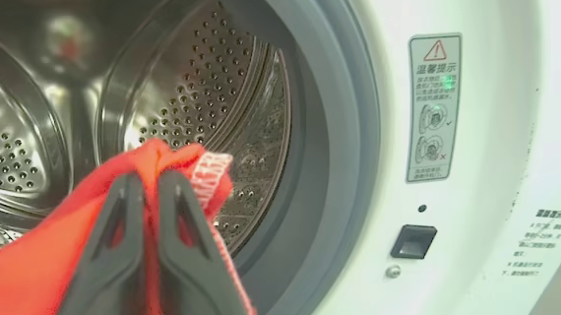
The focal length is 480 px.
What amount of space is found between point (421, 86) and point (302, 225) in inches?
3.91

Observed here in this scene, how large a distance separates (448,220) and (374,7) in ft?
0.465

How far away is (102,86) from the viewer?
49.7 cm

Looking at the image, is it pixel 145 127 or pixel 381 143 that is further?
pixel 145 127

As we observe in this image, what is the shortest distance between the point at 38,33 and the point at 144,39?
11.1cm

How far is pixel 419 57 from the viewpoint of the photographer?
0.242m

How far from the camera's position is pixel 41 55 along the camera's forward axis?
462 millimetres

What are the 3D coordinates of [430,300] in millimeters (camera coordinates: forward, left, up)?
(331, -87, -85)

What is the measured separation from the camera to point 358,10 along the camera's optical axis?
0.217m

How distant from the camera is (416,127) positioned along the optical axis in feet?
0.870

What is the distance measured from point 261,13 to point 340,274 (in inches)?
6.51

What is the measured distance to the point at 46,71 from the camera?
475 mm

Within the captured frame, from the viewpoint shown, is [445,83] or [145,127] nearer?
[445,83]

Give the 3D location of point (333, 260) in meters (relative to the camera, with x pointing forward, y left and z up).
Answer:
(0.290, -0.027, -0.057)

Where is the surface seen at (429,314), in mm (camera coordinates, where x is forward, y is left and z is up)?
(333, -86, -94)

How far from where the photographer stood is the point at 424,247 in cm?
31.2

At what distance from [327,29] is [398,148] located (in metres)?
0.083

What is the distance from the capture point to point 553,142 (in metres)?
0.278

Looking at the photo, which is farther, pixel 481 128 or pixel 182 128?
pixel 182 128

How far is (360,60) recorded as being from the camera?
22.8 centimetres

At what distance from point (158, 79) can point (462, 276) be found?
1.063ft
